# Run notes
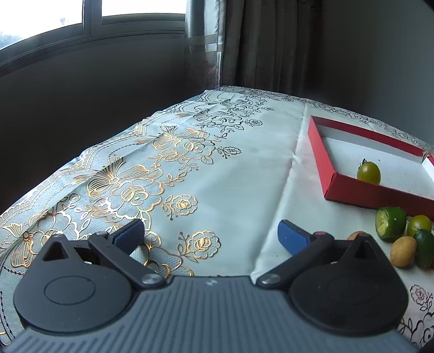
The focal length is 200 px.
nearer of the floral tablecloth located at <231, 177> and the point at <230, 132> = The floral tablecloth located at <231, 177>
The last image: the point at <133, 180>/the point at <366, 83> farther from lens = The point at <366, 83>
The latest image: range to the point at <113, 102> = 0.649 metres
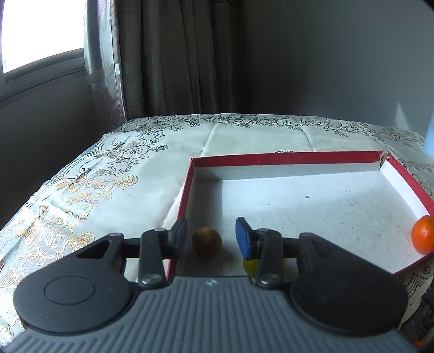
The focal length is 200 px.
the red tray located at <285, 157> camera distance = 0.255 metres
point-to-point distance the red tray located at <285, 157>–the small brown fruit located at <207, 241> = 0.159 metres
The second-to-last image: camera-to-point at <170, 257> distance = 0.138 metres
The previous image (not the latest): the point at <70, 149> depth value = 0.613 metres
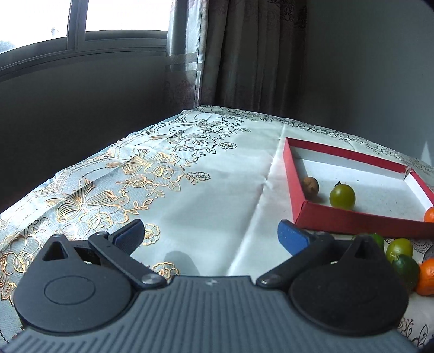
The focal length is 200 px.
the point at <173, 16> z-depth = 0.593 metres
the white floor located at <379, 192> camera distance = 0.254 metres
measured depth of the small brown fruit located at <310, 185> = 0.224 metres
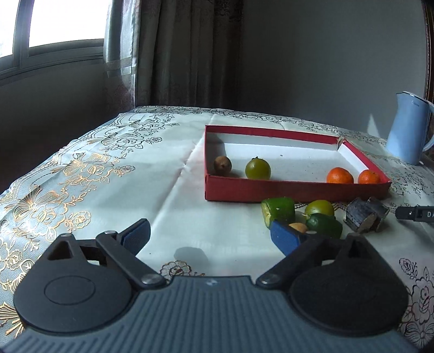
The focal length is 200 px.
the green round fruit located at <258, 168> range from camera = 0.255 metres
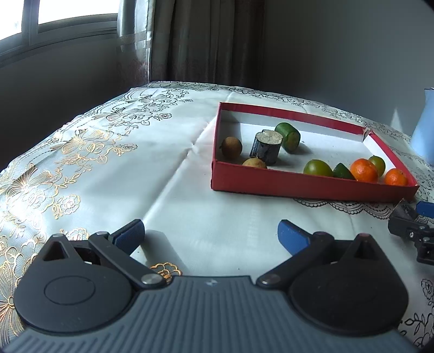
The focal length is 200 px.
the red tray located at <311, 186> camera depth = 0.184 metres
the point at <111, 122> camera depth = 0.328 metres
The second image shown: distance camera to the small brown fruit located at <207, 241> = 0.159 metres
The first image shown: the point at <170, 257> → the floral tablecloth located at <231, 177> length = 0.117 metres
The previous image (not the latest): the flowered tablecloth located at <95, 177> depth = 0.264 metres
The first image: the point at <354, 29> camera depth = 0.758 metres
